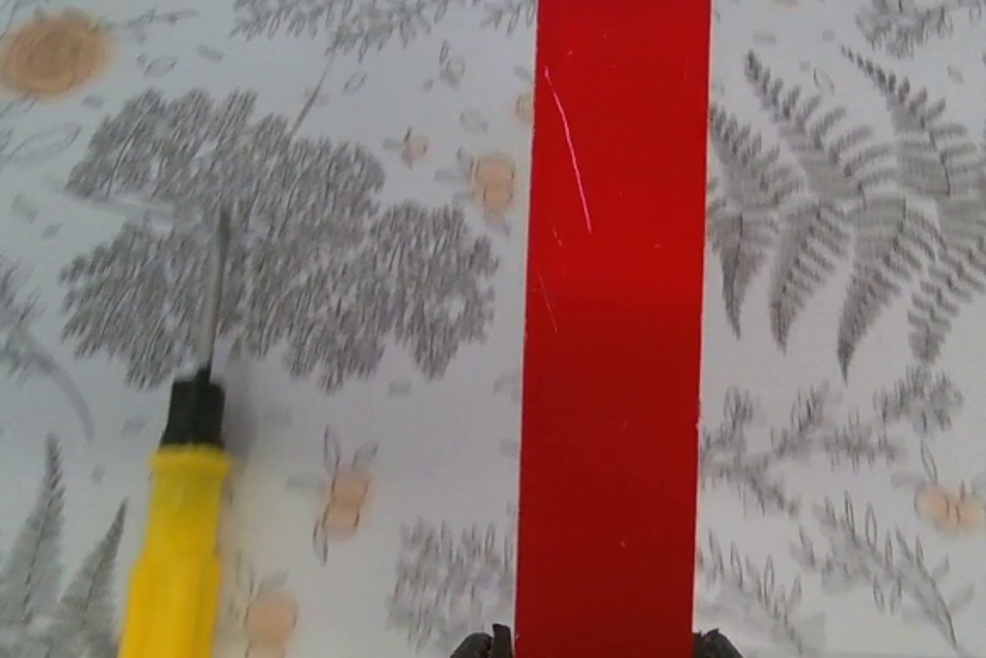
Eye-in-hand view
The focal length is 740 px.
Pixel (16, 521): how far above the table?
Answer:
It's 0.0in up.
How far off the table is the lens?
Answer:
The camera is at 7.4in.
